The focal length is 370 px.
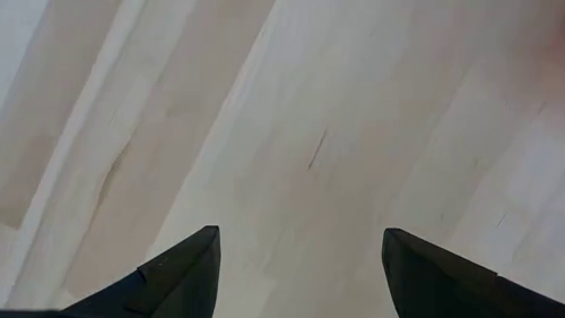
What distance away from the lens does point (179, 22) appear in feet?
0.83

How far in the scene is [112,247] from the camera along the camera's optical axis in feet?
0.84

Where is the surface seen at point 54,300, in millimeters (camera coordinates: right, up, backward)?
(-172, -106, -257)

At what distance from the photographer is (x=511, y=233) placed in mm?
270

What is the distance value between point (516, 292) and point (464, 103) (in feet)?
0.73

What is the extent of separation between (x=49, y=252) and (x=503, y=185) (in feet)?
1.10

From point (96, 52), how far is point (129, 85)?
0.106 ft

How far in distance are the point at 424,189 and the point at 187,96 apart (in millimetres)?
181

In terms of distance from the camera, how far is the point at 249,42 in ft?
0.84

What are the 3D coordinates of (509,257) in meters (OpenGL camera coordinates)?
(0.164, -0.072, -0.271)

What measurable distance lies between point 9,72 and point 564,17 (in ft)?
1.27

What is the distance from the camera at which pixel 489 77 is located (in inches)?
10.46

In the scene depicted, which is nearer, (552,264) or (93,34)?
(93,34)

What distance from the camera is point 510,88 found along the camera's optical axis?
267mm

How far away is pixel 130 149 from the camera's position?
25.6 cm

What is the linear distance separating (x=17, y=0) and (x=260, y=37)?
17.2 cm

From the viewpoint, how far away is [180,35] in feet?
0.84

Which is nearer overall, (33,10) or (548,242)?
(33,10)

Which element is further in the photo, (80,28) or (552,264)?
(552,264)

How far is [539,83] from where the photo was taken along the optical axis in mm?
267

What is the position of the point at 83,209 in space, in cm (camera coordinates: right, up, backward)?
(-14.6, -3.7, -25.6)
